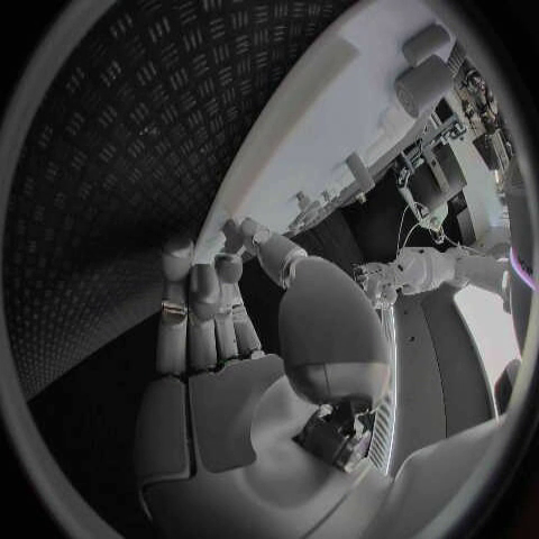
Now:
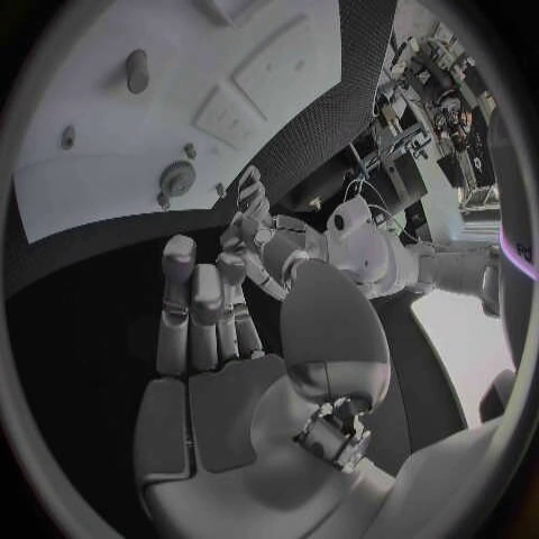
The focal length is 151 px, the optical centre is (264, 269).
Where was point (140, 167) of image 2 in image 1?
[295, 210]
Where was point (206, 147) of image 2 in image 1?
[330, 190]
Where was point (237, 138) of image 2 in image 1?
[348, 182]
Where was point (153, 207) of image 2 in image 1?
[280, 232]
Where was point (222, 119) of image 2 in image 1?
[350, 176]
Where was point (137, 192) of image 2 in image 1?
[281, 225]
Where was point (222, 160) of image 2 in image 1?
[332, 194]
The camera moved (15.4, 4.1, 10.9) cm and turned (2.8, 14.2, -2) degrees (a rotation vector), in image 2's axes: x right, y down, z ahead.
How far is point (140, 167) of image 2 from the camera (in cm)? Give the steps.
Same point in image 1: (295, 210)
Lens distortion: too large to triangulate
Depth ≈ 14.0 cm
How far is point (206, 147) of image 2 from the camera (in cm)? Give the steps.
Same point in image 1: (330, 190)
Lens distortion: too large to triangulate
Depth ≈ 19.2 cm
